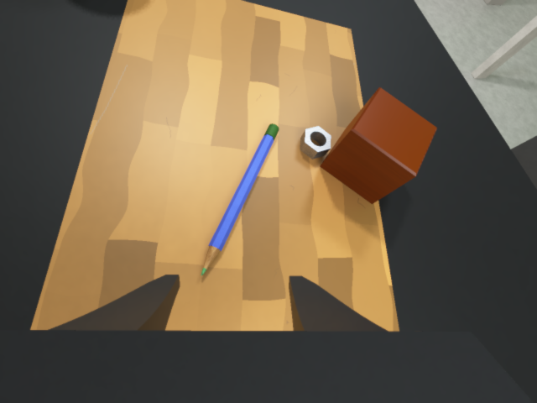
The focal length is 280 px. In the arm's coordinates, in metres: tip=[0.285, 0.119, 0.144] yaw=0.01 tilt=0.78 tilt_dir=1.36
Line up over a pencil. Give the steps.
Pencil: at (240, 196)
Spot straight below the gripper: (216, 295)
Gap right in the image ≈ 0.012 m
Gap up in the image ≈ 0.075 m
Image right, in the arm's axes = (cos(yaw), sin(yaw)) = (cos(0.01), sin(0.01)) = (1.000, 0.010)
Image up, in the arm's axes = (-sin(yaw), cos(yaw)) = (-0.010, 1.000)
Move = gap right × image right + gap up × image up = 0.012 × (1.000, 0.010) + 0.075 × (-0.010, 1.000) = (0.011, 0.075) m
Goal = tip + move = (0.285, 0.119) + (0.011, 0.075) = (0.296, 0.194) m
Length of the move = √(0.011² + 0.075²) = 0.076 m
Lined up already (within 0.02 m)? 0.076 ≥ 0.02, so no
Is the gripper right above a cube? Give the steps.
Cube: at (380, 148)
Spot straight below the gripper: (216, 295)
Gap right in the image ≈ 0.110 m
Gap up in the image ≈ 0.106 m
Image right, in the arm's axes = (cos(yaw), sin(yaw)) = (cos(0.01), sin(0.01)) = (1.000, 0.010)
Image up, in the arm's axes = (-sin(yaw), cos(yaw)) = (-0.010, 1.000)
Move = gap right × image right + gap up × image up = 0.110 × (1.000, 0.010) + 0.106 × (-0.010, 1.000) = (0.109, 0.107) m
Goal = tip + move = (0.285, 0.119) + (0.109, 0.107) = (0.394, 0.226) m
Length of the move = √(0.109² + 0.107²) = 0.153 m
Lined up (within 0.02 m)? 0.153 ≥ 0.02, so no
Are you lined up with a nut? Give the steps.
Nut: at (319, 138)
Spot straight below the gripper: (216, 295)
Gap right in the image ≈ 0.087 m
Gap up in the image ≈ 0.147 m
Image right, in the arm's axes = (cos(yaw), sin(yaw)) = (cos(0.01), sin(0.01)) = (1.000, 0.010)
Image up, in the arm's axes = (-sin(yaw), cos(yaw)) = (-0.010, 1.000)
Move = gap right × image right + gap up × image up = 0.087 × (1.000, 0.010) + 0.147 × (-0.010, 1.000) = (0.086, 0.148) m
Goal = tip + move = (0.285, 0.119) + (0.086, 0.148) = (0.371, 0.267) m
Length of the move = √(0.086² + 0.148²) = 0.171 m
Lined up (within 0.02 m)? 0.171 ≥ 0.02, so no
